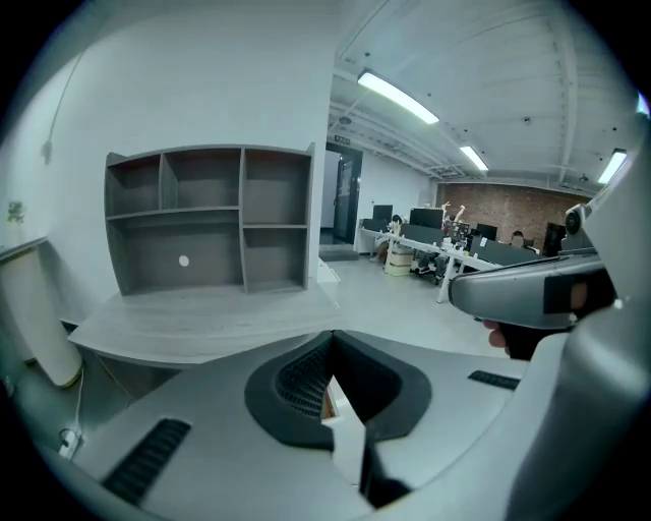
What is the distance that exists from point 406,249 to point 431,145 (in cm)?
240.5

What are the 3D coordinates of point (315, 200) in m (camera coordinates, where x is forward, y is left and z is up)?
(0.699, 0.048, 0.262)

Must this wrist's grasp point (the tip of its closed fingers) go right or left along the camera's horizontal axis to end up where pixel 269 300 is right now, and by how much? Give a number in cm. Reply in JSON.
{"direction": "left", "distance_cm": 22.5}

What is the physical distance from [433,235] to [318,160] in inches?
82.30

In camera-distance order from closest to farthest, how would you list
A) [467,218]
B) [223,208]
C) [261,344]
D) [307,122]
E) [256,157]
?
1. [261,344]
2. [223,208]
3. [256,157]
4. [307,122]
5. [467,218]

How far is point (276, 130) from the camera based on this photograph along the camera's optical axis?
534mm

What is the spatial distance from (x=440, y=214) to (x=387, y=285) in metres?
1.371

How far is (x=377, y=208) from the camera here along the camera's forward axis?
10.585 ft

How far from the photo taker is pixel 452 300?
83mm

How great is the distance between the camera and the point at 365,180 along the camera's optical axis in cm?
348.3

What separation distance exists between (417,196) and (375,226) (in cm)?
228.2

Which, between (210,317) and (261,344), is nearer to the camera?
(261,344)

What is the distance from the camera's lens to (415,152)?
297.7 centimetres

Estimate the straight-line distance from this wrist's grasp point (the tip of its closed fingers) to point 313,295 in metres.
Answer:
0.524

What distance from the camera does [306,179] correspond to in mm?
596

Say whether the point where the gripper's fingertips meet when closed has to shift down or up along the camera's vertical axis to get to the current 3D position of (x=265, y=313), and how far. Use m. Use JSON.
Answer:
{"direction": "down", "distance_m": 0.139}

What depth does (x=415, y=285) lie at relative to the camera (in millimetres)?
2437

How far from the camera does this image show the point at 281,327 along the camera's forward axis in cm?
42.6

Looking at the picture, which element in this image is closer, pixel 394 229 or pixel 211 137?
pixel 211 137

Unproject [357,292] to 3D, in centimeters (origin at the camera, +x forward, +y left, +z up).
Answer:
(213.3, -45.0, -51.5)

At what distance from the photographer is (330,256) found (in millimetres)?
3449

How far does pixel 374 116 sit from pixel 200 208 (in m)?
2.951

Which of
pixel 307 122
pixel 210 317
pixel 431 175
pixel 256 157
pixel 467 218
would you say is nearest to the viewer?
pixel 210 317

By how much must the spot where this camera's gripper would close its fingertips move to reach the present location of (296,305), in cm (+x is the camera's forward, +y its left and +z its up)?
(43.0, 11.5, -12.7)

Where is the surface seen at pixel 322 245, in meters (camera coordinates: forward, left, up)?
(3.670, 0.072, 0.259)

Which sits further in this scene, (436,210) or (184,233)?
(436,210)

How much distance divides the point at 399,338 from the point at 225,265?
5.000 ft
